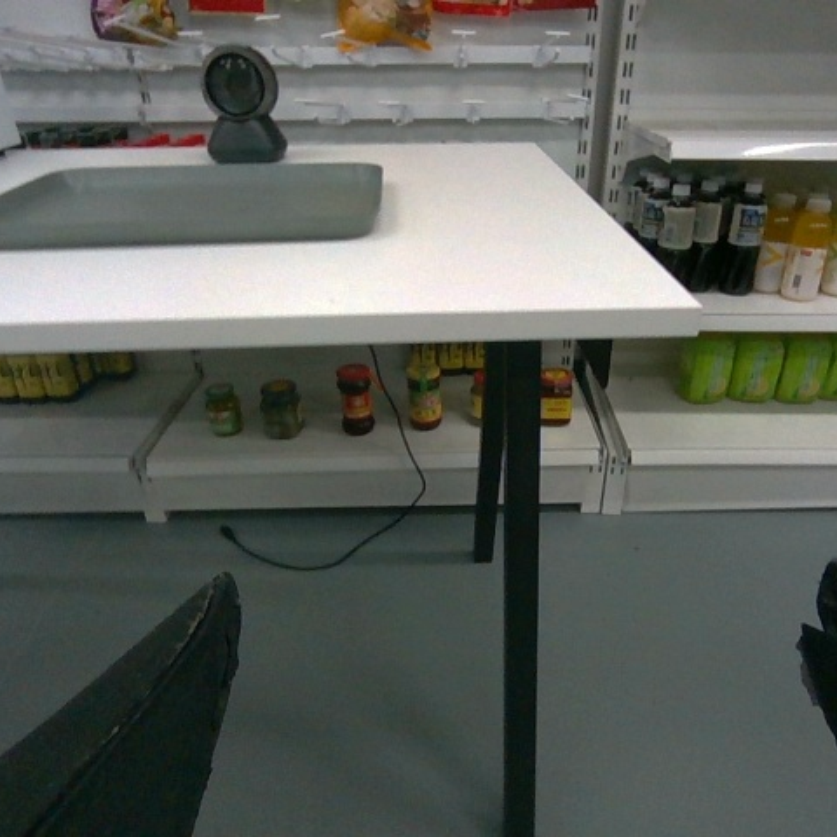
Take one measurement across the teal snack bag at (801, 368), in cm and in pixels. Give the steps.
Physical size: about 9.2 cm
Endpoints: (784, 365), (825, 373)
Size in the image = sqrt((825 - 784)^2 + (373 - 365)^2) = 42 px
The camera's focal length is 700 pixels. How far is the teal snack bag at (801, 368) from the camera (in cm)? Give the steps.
Distance from the camera = focal length * physical size / size in the image = 700 * 9.2 / 42 = 153.3 cm
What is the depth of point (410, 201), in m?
0.731
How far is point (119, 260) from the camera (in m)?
0.563
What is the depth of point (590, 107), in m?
1.439
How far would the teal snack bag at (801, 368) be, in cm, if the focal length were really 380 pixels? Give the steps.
Distance from the camera = focal length * physical size / size in the image = 380 * 9.2 / 42 = 83.2 cm
